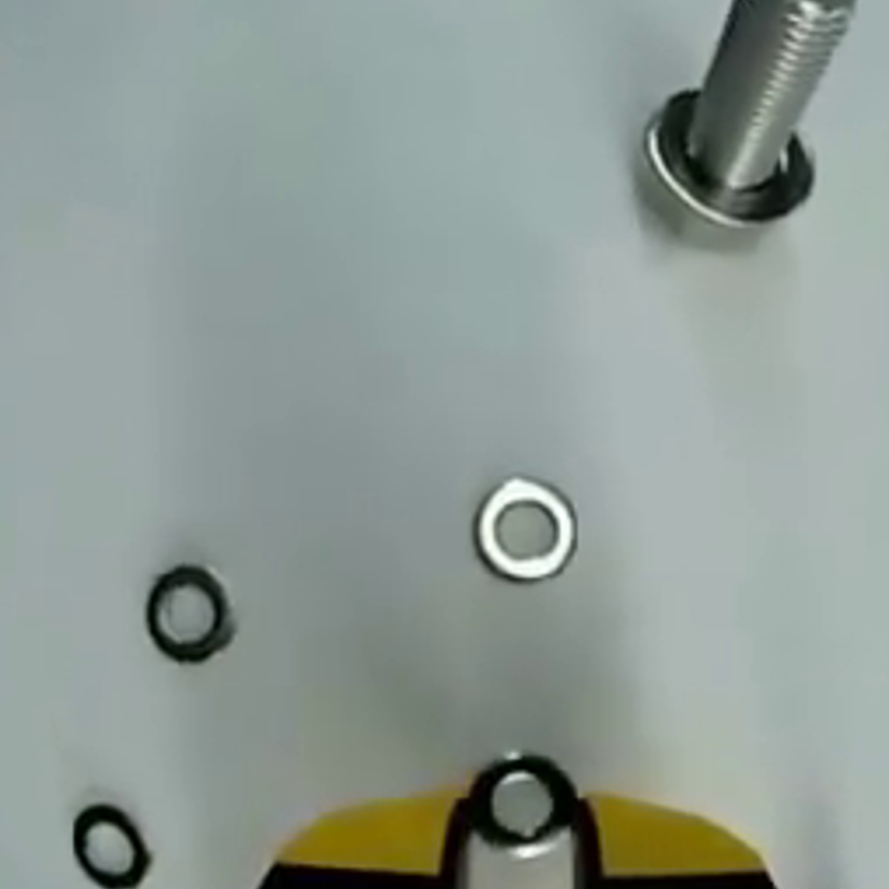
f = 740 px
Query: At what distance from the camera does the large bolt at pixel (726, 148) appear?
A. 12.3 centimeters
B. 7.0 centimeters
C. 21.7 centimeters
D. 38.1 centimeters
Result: A. 12.3 centimeters
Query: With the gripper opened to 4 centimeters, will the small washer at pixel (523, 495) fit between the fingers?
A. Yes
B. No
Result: A. Yes
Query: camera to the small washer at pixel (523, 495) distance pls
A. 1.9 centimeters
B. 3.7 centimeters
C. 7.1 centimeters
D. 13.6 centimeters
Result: D. 13.6 centimeters
